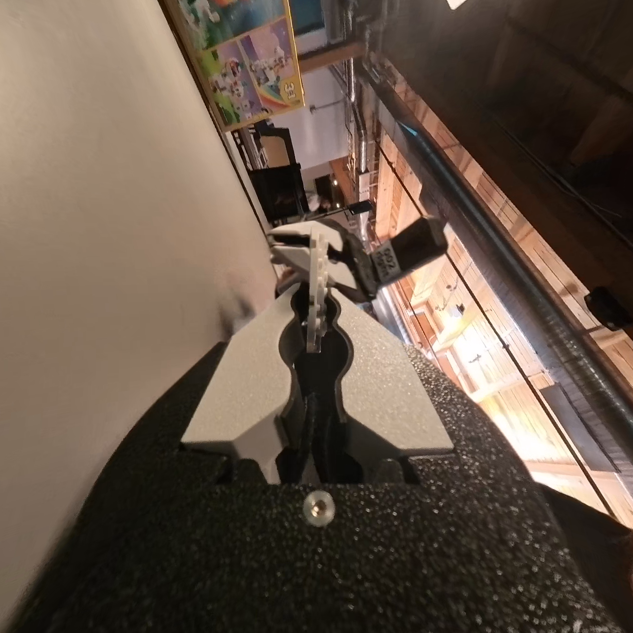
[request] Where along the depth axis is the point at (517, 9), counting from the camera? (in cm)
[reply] About 229.1 cm from the camera.
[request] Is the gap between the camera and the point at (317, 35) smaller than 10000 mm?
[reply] Yes
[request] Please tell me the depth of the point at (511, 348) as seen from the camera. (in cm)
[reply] Approximately 380.6 cm.
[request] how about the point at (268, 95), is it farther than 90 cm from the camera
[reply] No
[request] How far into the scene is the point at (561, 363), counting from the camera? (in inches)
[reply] I'd estimate 88.1 in.
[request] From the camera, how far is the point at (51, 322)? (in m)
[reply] 0.070 m.
